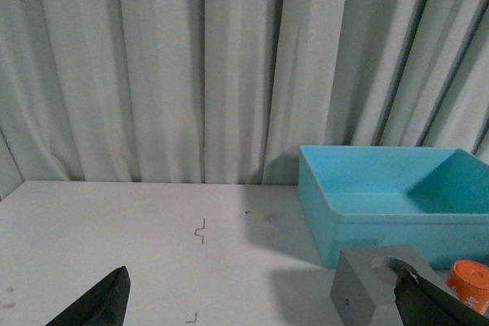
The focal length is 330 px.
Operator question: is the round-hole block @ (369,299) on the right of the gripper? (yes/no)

yes

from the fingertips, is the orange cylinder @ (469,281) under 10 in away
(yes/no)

no

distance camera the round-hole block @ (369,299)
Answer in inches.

12.9 in

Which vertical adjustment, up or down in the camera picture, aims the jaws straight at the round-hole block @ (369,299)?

down

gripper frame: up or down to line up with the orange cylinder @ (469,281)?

down

